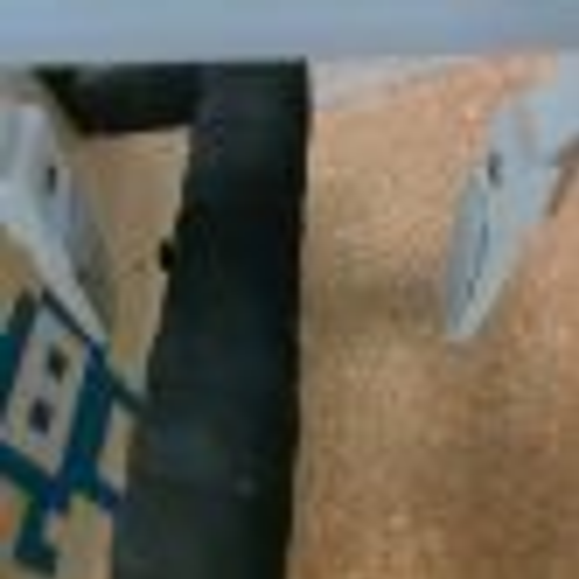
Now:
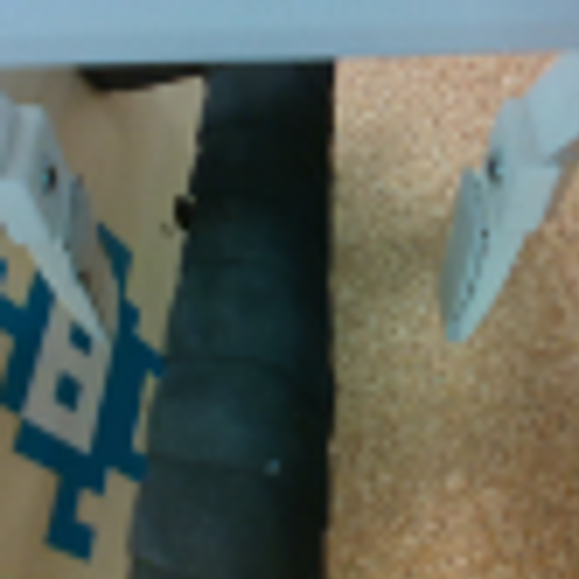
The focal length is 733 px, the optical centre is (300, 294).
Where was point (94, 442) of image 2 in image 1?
[62, 465]
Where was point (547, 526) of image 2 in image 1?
[484, 567]
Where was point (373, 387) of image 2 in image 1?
[325, 427]
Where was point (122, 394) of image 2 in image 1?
[90, 421]
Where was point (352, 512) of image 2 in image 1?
[301, 547]
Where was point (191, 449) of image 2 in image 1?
[169, 468]
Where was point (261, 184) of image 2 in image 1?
[241, 234]
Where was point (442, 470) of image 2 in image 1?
[388, 511]
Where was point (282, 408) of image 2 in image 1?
[253, 434]
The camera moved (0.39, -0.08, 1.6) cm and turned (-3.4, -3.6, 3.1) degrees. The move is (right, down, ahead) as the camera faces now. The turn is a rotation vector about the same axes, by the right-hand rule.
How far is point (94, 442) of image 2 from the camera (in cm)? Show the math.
Same point in image 1: (62, 465)
Lens distortion: small
Corrected for the turn = (62, 465) rotated by (3.4, 3.6, -3.1) degrees = (123, 428)
Disparity in x = 123 - 94 = 29 px
Pixels from centre = 123 - 300 = -177 px
Depth = (focal length * move right - pixels from centre * move ahead) / disparity = (733 * 0.39 - (-177) * 1.6) / 29 = (285.87 - (-283.2)) / 29 = 569.07 / 29 = 19.6 cm
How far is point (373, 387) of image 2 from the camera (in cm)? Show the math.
Same point in image 1: (325, 427)
Lens distortion: small
Corrected for the turn = (325, 427) rotated by (3.4, 3.6, -3.1) degrees = (377, 380)
Disparity in y = 380 - 387 = -7 px, too small to triangulate
Estimated depth ≈ 29.2 cm
